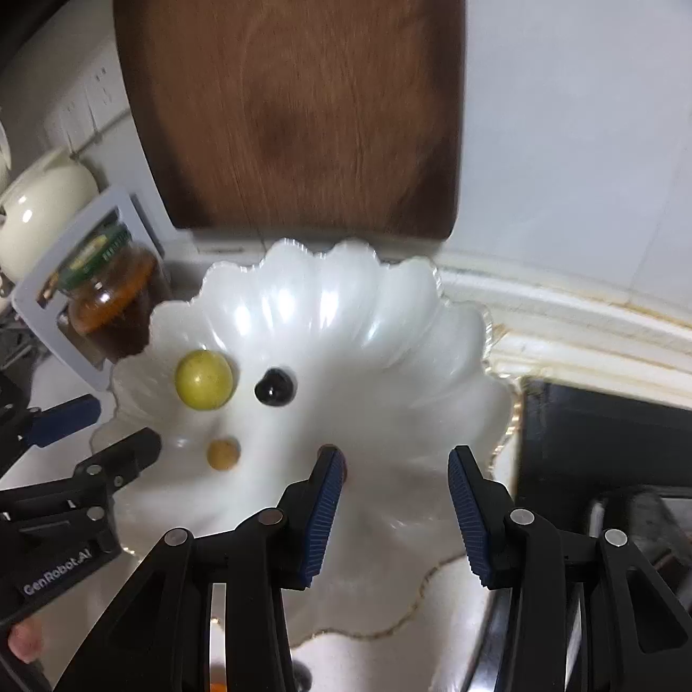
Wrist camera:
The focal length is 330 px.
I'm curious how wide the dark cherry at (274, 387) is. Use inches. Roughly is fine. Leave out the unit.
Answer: 1
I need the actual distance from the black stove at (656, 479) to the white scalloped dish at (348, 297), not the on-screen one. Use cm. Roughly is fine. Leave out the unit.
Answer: 29
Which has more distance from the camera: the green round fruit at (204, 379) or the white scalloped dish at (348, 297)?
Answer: white scalloped dish
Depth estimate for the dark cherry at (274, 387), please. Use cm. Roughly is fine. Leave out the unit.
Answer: 22
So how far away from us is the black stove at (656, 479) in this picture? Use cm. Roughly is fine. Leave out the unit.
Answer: 18
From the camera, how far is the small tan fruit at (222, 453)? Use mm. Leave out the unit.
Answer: 207
